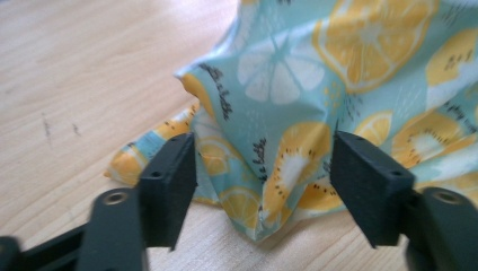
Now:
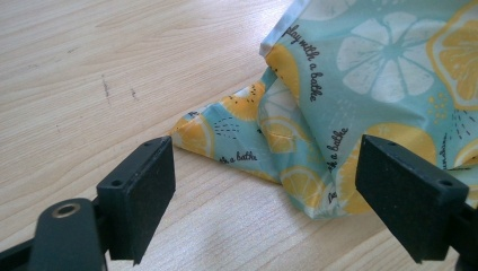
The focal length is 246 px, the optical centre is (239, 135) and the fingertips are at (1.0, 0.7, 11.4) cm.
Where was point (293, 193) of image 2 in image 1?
[233, 216]
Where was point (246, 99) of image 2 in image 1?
[184, 123]
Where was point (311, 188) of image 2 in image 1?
[251, 207]
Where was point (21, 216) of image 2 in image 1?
out of view
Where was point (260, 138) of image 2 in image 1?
[200, 161]
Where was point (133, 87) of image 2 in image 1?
[75, 122]
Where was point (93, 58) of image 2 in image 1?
[33, 96]
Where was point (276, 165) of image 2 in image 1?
[215, 188]
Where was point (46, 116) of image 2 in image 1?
out of view
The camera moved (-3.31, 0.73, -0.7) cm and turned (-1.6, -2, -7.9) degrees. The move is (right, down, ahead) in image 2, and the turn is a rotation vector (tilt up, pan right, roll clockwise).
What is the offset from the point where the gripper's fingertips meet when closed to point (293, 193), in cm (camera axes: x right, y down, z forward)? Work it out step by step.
Match in image 1: (233, 216)
Lens distortion: small
Corrected for the turn = (233, 216) rotated by (1.6, 2, 7.9) degrees = (231, 207)
Parallax in x = 231 - 293 = -62 px
Pixels from centre = 231 - 239 = -8 px
Depth = (focal length * move right - pixels from centre * move ahead) / parallax = (246 * (-3.31) - (-8) * (-0.7)) / (-62) = (-814.26 - 5.6) / (-62) = -819.86 / (-62) = 13.2 cm
Right of the camera = (x - centre x) * depth / focal length = (293 - 239) * 13.2 / 246 = 2.9 cm
Down from the camera = (y - centre y) * depth / focal length = (193 - 135) * 13.2 / 246 = 3.1 cm
From the fingertips = (right, down, depth) - fingertips = (2.9, 3.1, 13.2) - (1.0, 0.7, 11.4) = (1.9, 2.4, 1.8) cm
Would the fingertips close on that exact spot? no
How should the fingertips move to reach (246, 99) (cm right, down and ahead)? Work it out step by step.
Match in image 1: (184, 123)
Lens distortion: small
Corrected for the turn = (184, 123) rotated by (1.6, 2, 7.9) degrees = (195, 109)
Parallax in x = 195 - 246 = -51 px
Pixels from centre = 195 - 239 = -44 px
Depth = (focal length * move right - pixels from centre * move ahead) / parallax = (246 * (-3.31) - (-44) * (-0.7)) / (-51) = (-814.26 - 30.8) / (-51) = -845.06 / (-51) = 16.6 cm
Right of the camera = (x - centre x) * depth / focal length = (246 - 239) * 16.6 / 246 = 0.5 cm
Down from the camera = (y - centre y) * depth / focal length = (99 - 135) * 16.6 / 246 = -2.4 cm
From the fingertips = (right, down, depth) - fingertips = (0.5, -2.4, 16.6) - (1.0, 0.7, 11.4) = (-0.5, -3.1, 5.2) cm
Would the fingertips close on that exact spot? no
